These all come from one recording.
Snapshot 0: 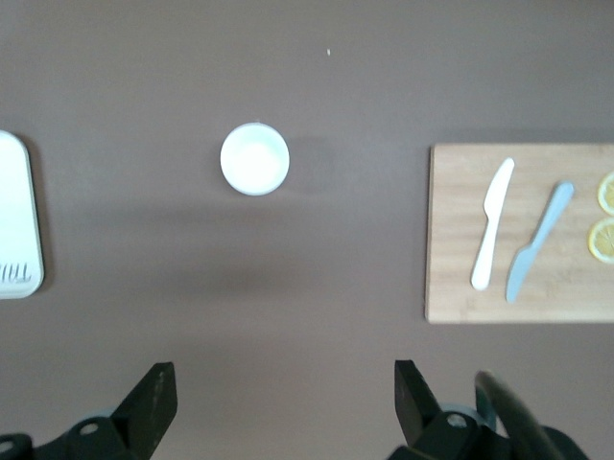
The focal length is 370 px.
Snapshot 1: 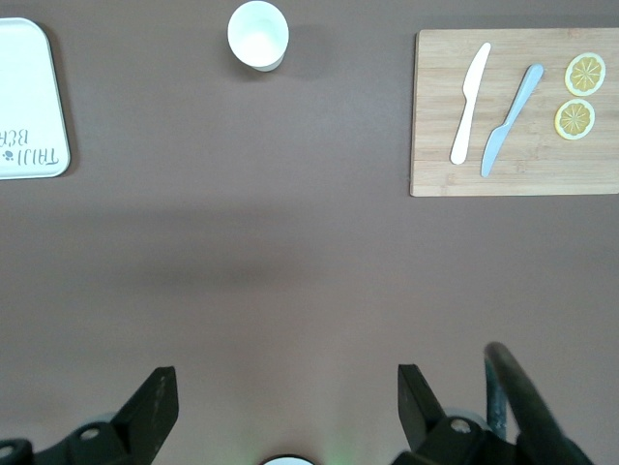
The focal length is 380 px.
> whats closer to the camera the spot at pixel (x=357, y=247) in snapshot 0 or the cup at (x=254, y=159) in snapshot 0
the cup at (x=254, y=159) in snapshot 0
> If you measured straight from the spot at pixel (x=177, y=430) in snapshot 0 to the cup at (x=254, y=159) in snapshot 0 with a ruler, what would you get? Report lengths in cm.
40.5 cm
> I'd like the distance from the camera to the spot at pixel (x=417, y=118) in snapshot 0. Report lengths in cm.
48.2 cm
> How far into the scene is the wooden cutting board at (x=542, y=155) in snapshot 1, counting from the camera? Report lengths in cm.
56.7 cm
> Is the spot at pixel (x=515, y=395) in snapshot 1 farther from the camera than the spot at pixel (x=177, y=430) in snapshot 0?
nope
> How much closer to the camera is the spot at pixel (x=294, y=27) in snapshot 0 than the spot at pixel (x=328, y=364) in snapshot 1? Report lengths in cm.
17.5 cm
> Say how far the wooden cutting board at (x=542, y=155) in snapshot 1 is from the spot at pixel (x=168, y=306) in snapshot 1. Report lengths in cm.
63.9 cm
